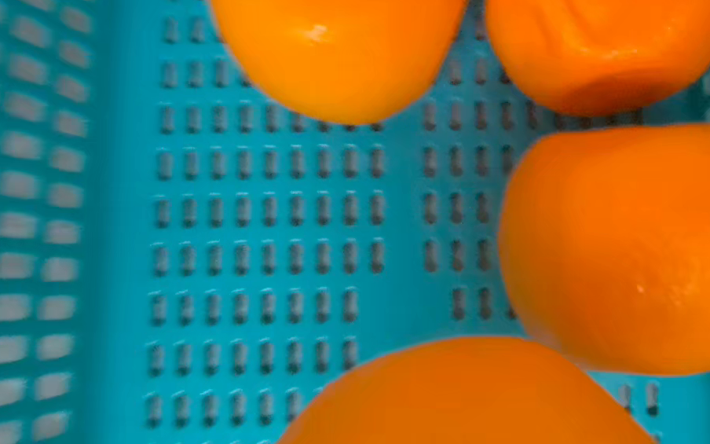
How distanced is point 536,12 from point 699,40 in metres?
0.04

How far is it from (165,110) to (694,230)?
17.2 cm

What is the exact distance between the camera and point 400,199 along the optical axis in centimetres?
18.1

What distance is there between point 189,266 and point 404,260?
0.239ft

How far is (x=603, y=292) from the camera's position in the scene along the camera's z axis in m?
0.11

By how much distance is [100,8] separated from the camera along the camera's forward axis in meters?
0.20

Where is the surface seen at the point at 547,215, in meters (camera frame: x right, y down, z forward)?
(0.045, -0.001, 0.116)

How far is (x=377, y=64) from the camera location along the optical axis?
0.15 meters

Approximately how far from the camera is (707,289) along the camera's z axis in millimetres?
97

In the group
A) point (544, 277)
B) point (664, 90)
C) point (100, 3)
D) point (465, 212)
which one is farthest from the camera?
point (100, 3)

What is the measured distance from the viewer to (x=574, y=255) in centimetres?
11.0

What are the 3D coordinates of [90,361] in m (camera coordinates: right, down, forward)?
(-0.080, 0.041, 0.183)

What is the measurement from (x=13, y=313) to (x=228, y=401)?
6.2cm

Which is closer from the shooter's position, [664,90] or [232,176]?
[664,90]

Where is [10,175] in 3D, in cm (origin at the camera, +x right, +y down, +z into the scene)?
(-9.3, -1.1, 16.9)

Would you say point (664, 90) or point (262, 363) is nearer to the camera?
point (664, 90)

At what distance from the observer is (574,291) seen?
111 mm

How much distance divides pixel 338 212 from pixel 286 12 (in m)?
0.06

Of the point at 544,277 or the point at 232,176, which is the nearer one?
the point at 544,277

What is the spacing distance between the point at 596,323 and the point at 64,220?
0.16m

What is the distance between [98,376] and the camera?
185 mm

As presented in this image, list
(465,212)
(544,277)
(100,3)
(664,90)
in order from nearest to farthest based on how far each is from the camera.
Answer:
1. (544,277)
2. (664,90)
3. (465,212)
4. (100,3)

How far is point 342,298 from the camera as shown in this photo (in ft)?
0.59
